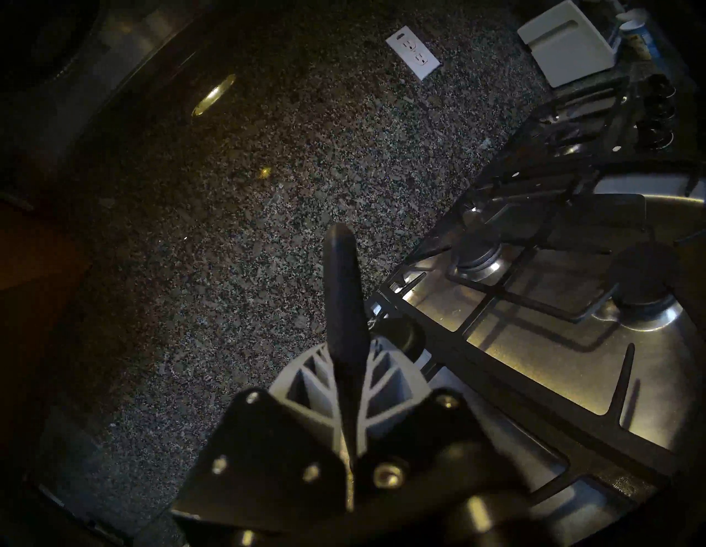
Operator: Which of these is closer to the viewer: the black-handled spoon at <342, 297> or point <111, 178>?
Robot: black-handled spoon at <342, 297>
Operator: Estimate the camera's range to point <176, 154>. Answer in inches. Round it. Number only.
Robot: 17
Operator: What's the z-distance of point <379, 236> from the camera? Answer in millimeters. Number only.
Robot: 554
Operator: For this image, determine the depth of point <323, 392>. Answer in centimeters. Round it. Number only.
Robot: 9
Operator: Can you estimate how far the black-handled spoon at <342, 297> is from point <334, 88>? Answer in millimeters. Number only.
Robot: 516
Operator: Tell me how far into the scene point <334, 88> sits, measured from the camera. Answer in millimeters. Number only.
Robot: 484
